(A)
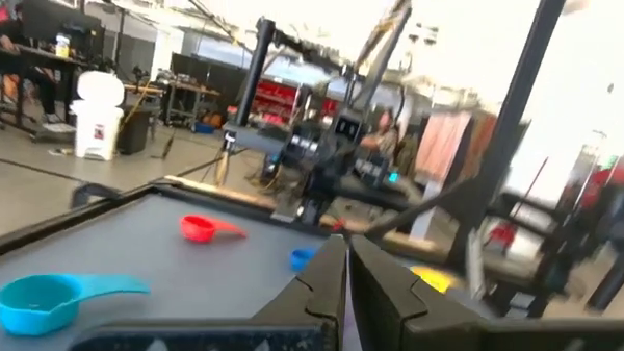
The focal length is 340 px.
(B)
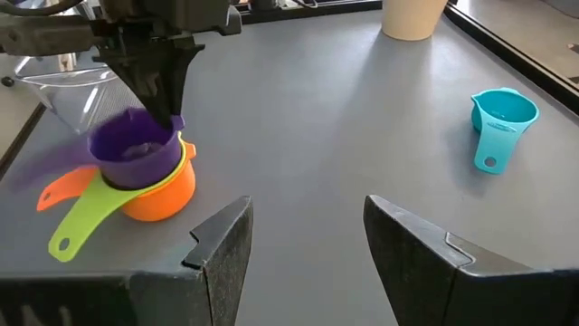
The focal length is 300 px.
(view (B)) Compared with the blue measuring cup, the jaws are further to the left in the image.
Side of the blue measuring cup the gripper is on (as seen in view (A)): right
